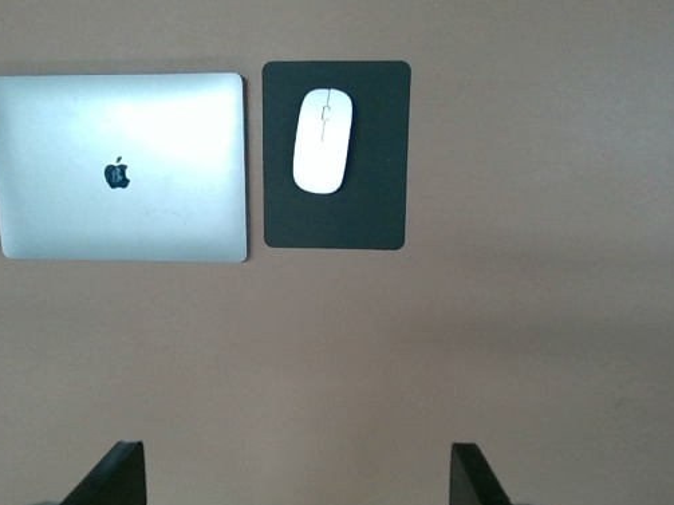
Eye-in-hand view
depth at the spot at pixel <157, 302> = 62.9 cm
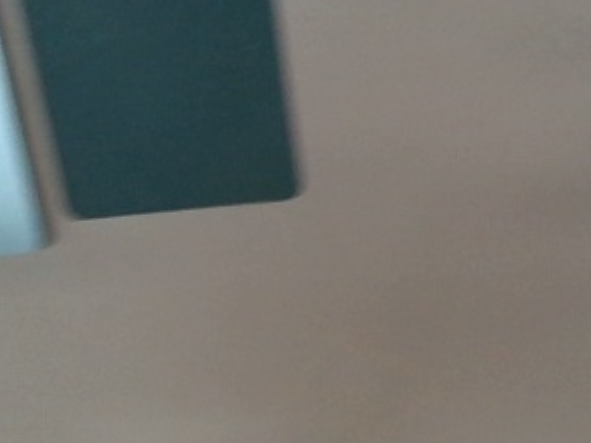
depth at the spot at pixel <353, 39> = 49.1 cm
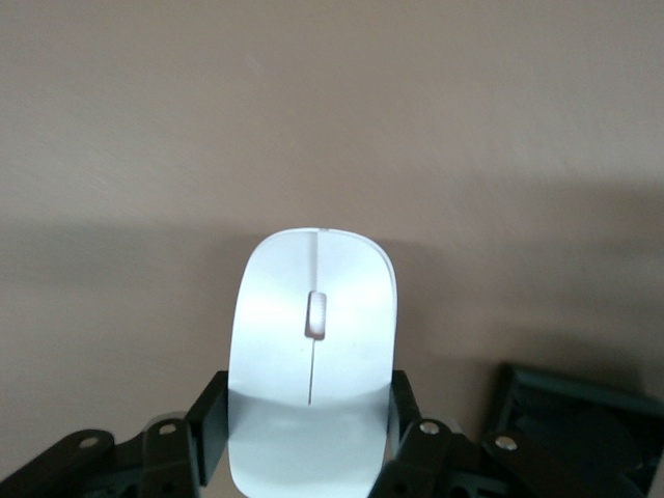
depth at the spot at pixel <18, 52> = 18.1 cm
